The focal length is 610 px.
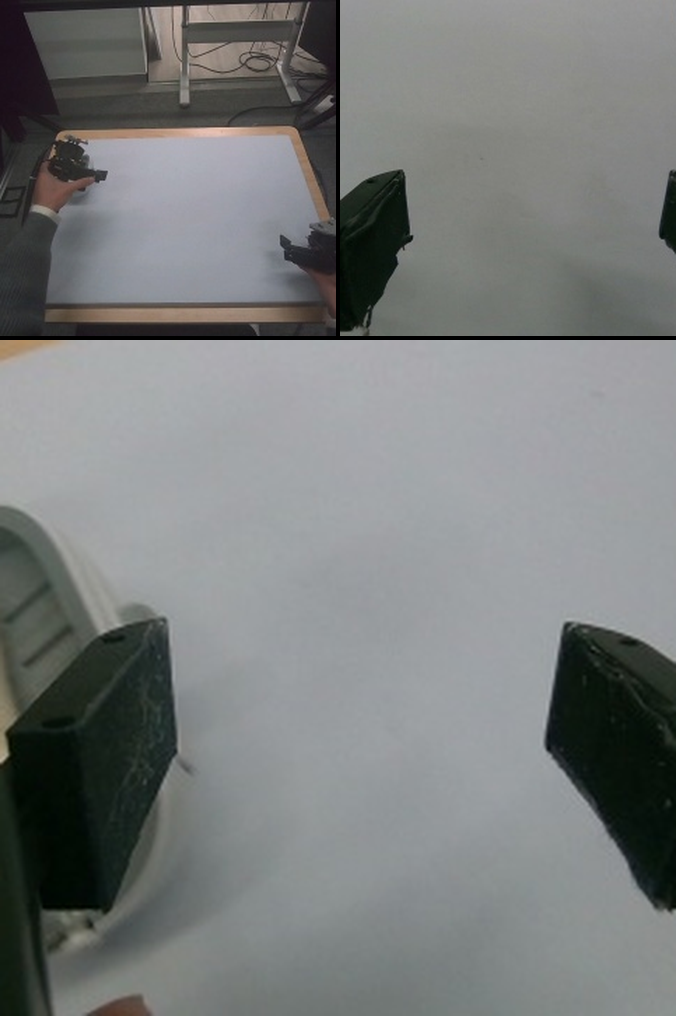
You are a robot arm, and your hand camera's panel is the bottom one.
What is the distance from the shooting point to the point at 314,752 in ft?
0.698

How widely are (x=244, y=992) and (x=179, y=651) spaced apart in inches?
4.53

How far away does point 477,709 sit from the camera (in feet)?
0.734

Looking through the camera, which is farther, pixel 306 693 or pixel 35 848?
pixel 306 693

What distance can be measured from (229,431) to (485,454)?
0.108 meters

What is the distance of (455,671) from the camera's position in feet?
0.747

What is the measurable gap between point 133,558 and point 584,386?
8.39 inches

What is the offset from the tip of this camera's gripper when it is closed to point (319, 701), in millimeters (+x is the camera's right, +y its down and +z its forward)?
(-9, 13, 111)

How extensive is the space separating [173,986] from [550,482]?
237 mm

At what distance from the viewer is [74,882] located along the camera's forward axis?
2.96 inches

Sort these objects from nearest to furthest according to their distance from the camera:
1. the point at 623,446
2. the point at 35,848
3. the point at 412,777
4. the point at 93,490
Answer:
1. the point at 35,848
2. the point at 412,777
3. the point at 93,490
4. the point at 623,446

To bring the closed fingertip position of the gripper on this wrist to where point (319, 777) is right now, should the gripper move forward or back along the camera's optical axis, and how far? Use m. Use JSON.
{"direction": "forward", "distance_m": 0.102}

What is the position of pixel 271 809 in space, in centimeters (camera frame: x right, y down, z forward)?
(-2.2, 4.4, 20.5)

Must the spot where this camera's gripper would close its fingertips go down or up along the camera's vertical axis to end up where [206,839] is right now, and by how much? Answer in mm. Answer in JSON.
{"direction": "down", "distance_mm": 58}

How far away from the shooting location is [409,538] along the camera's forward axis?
0.799 ft

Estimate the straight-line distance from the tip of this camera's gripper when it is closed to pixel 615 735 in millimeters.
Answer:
44

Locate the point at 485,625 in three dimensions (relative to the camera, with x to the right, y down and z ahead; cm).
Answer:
(5.6, -2.0, 23.5)

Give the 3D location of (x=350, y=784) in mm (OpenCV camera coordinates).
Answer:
(4, 36, 211)

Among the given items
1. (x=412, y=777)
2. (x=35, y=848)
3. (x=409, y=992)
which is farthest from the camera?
(x=412, y=777)

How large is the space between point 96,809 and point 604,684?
0.074m

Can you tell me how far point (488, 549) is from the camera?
0.805 ft

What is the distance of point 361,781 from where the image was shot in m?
0.211

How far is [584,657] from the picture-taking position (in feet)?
0.324

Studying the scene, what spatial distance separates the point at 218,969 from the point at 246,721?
0.261 feet

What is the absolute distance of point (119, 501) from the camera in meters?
0.236

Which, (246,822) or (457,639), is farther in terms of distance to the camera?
(457,639)
